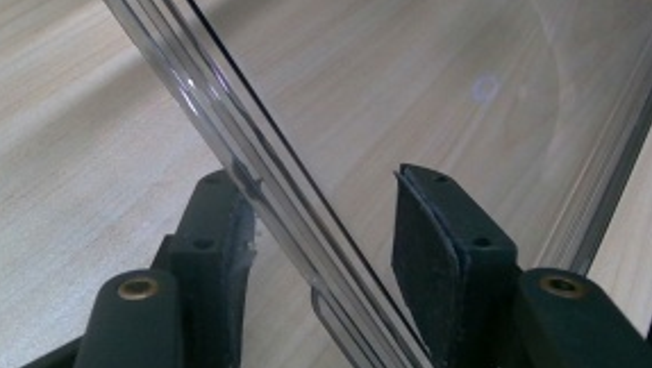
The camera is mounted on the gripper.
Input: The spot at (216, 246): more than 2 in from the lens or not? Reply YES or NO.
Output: YES
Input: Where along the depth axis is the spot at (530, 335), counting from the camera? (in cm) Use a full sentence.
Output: The estimated depth of the spot at (530, 335) from the camera is 7 cm.
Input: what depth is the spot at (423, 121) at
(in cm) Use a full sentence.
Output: The distance from the camera to the spot at (423, 121) is 19 cm.
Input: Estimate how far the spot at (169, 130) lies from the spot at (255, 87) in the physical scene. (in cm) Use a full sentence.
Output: The distance separating the spot at (255, 87) and the spot at (169, 130) is roughly 4 cm.
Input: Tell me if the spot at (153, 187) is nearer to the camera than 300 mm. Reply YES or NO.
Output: YES
